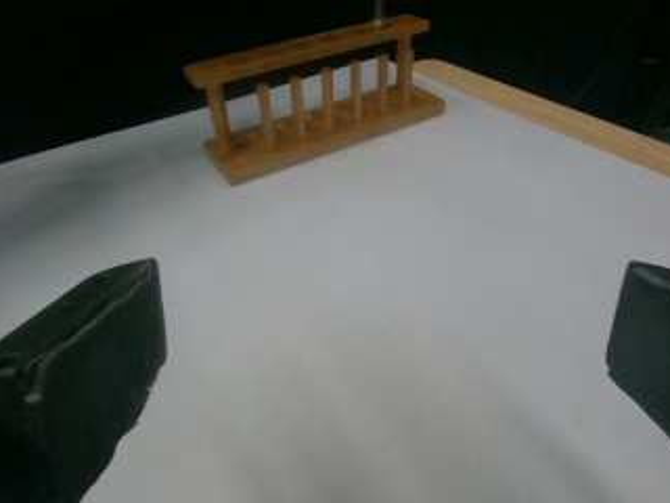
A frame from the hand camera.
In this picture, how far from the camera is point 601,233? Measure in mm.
320
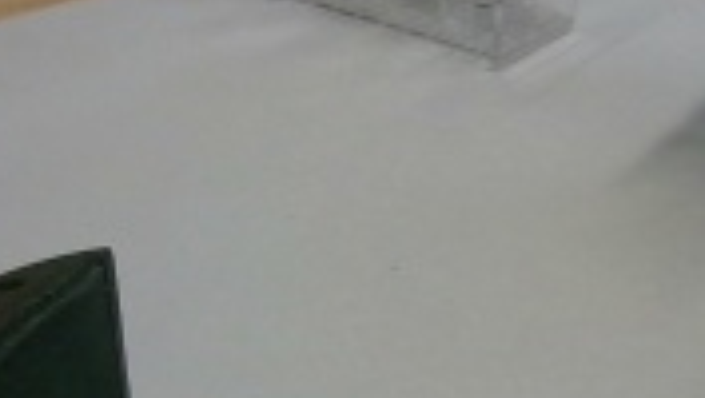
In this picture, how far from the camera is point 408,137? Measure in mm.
362
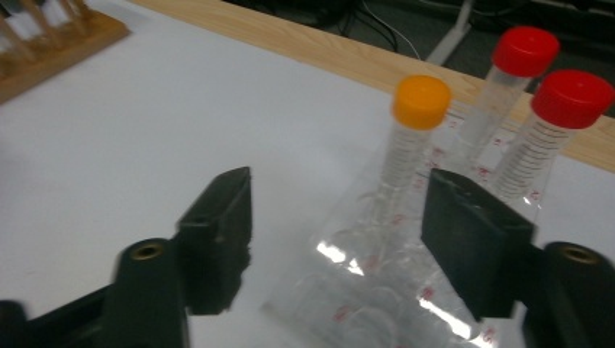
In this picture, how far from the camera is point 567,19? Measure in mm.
1490
